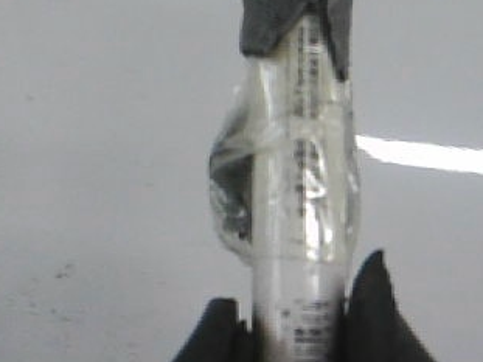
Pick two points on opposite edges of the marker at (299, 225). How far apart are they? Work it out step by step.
True span ≈ 2.4 cm
Endpoints: (216, 225), (357, 225)
Span in the image = 357 - 216 = 141 px
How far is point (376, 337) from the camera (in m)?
0.102
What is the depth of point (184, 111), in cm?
27.4
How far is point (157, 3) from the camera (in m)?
0.274
